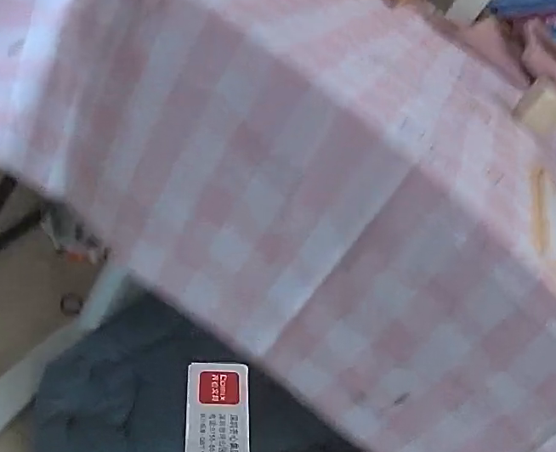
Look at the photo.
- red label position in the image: [219, 389]
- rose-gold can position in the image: Can't see any rose-gold can.
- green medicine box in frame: NO.
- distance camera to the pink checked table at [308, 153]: 15.8 inches.
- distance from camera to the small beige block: 24.8 inches.
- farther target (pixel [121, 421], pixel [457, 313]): Pixel [121, 421].
